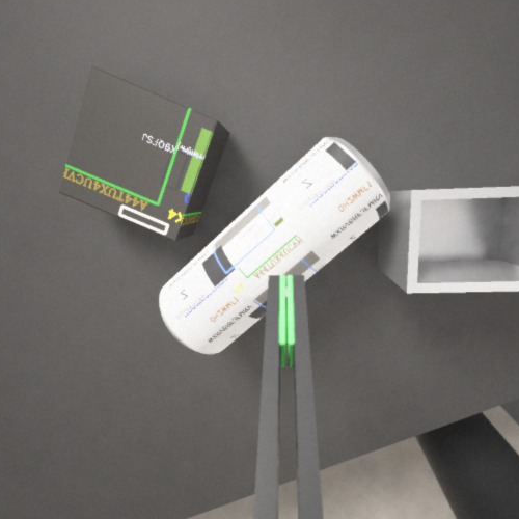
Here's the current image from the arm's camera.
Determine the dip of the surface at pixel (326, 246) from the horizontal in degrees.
Approximately 36°.
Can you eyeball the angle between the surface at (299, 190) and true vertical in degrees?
Approximately 56°.
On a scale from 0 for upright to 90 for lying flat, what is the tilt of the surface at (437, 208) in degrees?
Approximately 90°.
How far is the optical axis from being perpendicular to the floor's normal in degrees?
Approximately 75°.
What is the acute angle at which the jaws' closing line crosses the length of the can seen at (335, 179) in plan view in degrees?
Approximately 41°.
